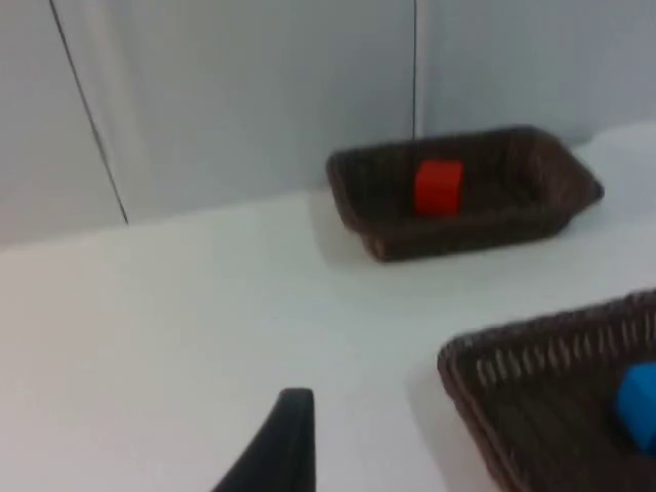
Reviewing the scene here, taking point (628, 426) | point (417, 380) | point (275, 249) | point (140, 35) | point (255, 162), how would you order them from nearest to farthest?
1. point (628, 426)
2. point (417, 380)
3. point (140, 35)
4. point (275, 249)
5. point (255, 162)

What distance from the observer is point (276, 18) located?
71.7cm

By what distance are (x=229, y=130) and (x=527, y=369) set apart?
45.5cm

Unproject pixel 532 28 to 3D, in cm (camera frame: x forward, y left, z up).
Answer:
(80.9, -25.5, 29.3)

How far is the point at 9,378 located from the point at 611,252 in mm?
647

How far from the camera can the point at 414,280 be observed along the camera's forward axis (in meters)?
0.70

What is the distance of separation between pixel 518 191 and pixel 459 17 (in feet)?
0.74

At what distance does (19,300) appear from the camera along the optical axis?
71.3cm

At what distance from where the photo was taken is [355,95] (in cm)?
80.0

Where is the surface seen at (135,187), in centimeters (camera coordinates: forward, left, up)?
(79.5, 24.7, 8.9)

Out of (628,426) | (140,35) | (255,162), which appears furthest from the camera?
(255,162)

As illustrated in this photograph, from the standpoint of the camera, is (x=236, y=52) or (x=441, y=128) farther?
(x=441, y=128)

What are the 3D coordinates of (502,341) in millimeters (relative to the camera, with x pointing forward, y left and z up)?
(538, -145, -72)

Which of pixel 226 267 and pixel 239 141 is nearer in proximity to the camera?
pixel 226 267

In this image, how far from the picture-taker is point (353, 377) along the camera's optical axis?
0.59m

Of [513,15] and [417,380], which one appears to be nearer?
[417,380]

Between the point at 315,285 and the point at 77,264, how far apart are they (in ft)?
0.96

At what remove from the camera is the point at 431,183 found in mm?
732

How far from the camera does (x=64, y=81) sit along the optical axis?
27.45 inches

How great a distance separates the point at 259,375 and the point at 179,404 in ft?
0.25

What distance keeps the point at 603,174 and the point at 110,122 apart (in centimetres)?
63.2

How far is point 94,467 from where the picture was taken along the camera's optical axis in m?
0.53

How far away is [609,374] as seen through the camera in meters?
0.56
